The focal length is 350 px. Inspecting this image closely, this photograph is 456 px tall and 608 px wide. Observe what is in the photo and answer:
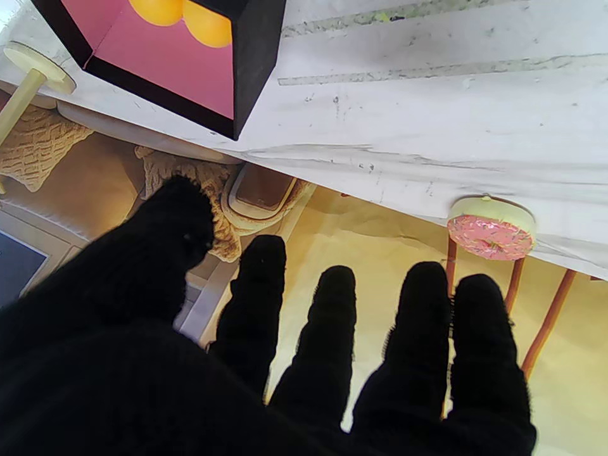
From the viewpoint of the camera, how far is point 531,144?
0.858 feet

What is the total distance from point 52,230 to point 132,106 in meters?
0.334

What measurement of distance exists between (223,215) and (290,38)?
0.395 meters

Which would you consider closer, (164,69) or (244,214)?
(164,69)

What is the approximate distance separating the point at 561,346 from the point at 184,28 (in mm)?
575

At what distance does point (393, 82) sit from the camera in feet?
0.835

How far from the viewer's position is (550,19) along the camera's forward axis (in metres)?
0.174

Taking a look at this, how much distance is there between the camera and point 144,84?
255mm

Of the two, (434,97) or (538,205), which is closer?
(434,97)

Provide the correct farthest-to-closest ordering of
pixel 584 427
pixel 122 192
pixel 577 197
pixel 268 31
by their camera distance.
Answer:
pixel 122 192 → pixel 584 427 → pixel 577 197 → pixel 268 31

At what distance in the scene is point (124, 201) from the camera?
0.640m

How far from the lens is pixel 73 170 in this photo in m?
0.689

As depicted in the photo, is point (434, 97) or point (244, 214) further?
point (244, 214)

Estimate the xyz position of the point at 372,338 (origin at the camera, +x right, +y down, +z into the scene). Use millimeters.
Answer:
(98, 159, 502)

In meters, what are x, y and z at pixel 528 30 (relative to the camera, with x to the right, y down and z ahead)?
(0.115, -0.101, 0.183)

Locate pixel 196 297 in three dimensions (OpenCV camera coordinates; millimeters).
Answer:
(-172, 110, 540)

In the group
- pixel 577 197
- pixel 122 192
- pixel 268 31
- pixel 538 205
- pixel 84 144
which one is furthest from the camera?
pixel 84 144

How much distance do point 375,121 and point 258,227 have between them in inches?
12.57

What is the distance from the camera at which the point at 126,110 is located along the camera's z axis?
51.2cm

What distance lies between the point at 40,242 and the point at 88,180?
0.485ft

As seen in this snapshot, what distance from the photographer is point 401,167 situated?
0.367 meters

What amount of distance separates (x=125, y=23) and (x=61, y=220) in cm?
52.6

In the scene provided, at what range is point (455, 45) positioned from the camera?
0.682ft
